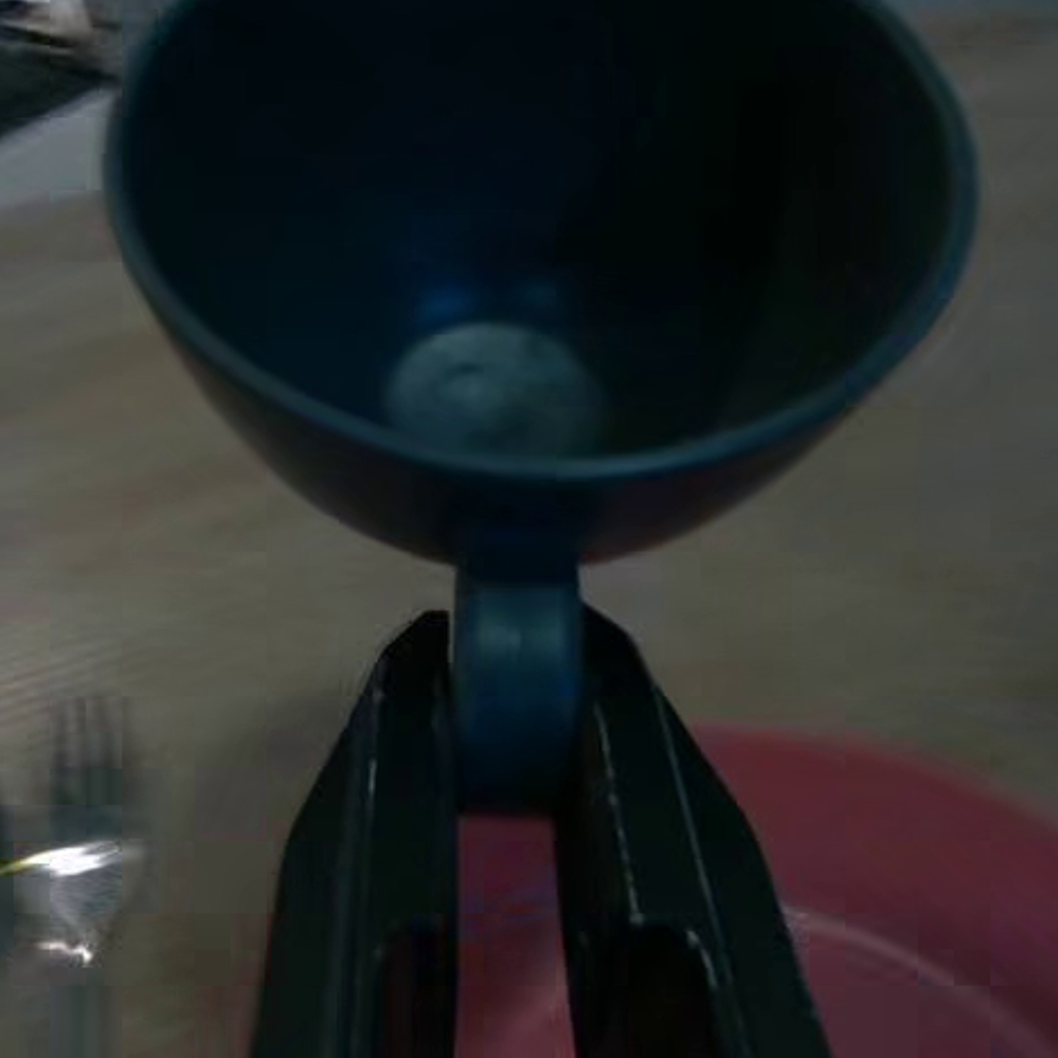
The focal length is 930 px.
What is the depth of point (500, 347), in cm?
15.5
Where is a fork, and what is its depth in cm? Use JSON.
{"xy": [77, 882], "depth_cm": 20.0}
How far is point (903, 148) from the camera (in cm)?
9.4
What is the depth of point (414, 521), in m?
0.087
